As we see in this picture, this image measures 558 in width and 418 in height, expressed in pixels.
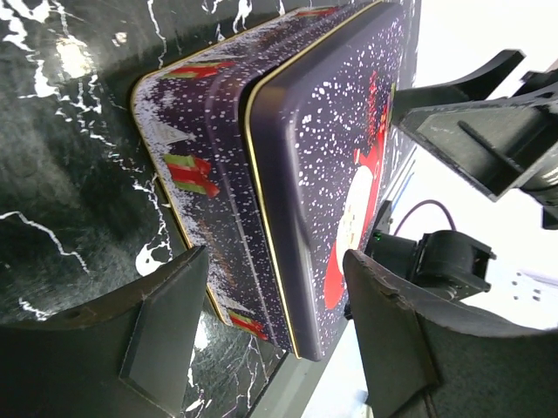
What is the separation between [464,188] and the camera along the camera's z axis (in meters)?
0.722

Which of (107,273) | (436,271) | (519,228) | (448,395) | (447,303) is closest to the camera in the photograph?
(448,395)

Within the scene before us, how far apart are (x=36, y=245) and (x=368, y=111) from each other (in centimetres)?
16.2

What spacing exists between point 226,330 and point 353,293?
0.131 m

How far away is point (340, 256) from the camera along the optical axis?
0.192m

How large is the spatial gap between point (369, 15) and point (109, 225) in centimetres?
16.8

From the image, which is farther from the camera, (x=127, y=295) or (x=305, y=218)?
(x=305, y=218)

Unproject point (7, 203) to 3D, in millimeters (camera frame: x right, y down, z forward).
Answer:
(-90, -3, 111)

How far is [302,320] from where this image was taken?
172 mm

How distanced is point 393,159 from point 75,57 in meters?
0.514

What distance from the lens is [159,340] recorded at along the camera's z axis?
0.303 feet

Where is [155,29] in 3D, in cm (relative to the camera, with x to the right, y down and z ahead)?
(-5.3, -7.8, 14.4)

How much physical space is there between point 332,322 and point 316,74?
143 millimetres

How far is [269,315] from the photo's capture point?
0.605 feet

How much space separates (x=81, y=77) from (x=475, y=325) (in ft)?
0.472

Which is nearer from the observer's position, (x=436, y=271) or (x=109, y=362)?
(x=109, y=362)

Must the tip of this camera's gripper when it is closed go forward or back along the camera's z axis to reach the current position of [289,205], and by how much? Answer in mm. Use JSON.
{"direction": "back", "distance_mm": 20}

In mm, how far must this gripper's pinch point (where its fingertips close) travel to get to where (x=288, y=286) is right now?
19

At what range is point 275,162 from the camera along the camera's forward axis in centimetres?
11.9

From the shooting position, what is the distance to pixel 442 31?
1.840 ft

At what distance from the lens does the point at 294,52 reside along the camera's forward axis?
0.137 meters

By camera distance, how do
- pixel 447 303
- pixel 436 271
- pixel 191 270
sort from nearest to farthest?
pixel 447 303 → pixel 191 270 → pixel 436 271

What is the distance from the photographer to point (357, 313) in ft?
0.420

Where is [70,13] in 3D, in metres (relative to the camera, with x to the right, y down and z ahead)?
(-0.072, -0.068, 0.115)

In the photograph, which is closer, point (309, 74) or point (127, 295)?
point (127, 295)

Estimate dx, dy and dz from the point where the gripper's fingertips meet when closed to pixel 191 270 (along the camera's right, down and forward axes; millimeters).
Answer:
(-30, 2, -26)

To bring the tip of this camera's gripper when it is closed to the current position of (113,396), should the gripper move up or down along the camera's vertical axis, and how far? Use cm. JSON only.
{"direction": "down", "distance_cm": 1.9}
